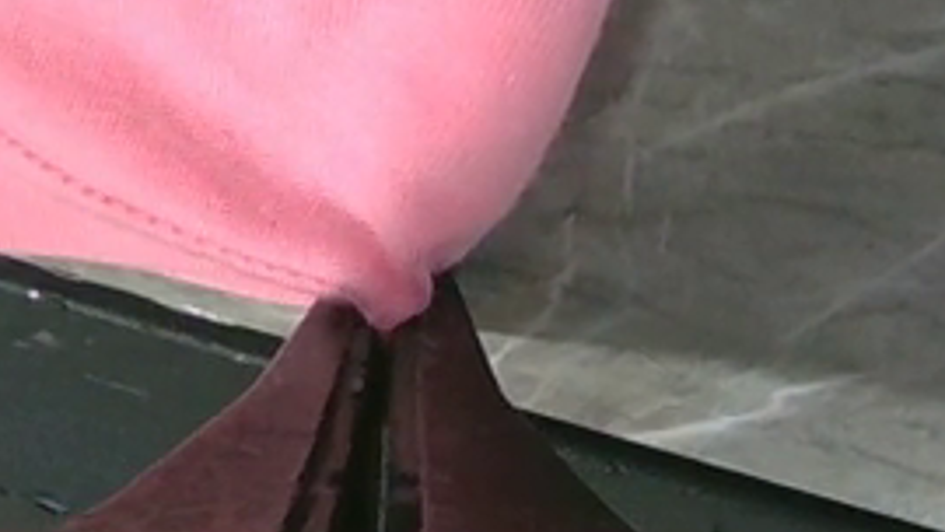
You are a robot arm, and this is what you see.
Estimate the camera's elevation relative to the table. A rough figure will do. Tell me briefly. The camera is 8 cm above the table.
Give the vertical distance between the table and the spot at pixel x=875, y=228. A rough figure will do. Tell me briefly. Measured up from the table, the spot at pixel x=875, y=228 is at 0 cm.
